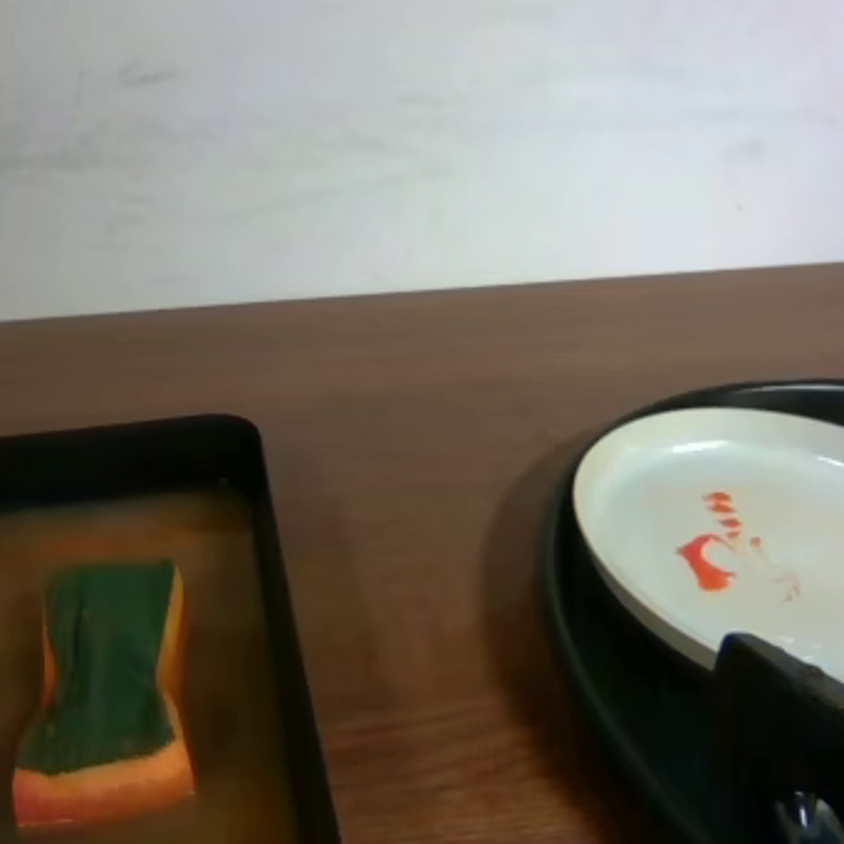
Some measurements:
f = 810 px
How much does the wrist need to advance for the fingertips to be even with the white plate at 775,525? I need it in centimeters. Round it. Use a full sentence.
The approach-axis offset between the TCP and the white plate at 775,525 is 24cm.

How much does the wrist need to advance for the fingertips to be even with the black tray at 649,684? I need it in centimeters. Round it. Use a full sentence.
The approach-axis offset between the TCP and the black tray at 649,684 is 15cm.

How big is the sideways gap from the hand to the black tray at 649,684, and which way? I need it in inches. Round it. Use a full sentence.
The TCP must translate sideways to align with the black tray at 649,684, by 5in to the right.

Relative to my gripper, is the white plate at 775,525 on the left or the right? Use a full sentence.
Horizontally, the white plate at 775,525 is offset from the gripper to the right.

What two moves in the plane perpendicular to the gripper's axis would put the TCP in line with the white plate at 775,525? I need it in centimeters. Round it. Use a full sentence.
The sideways and vertical offset from the gripper's axis to the white plate at 775,525 is 21cm to the right and 14cm down.

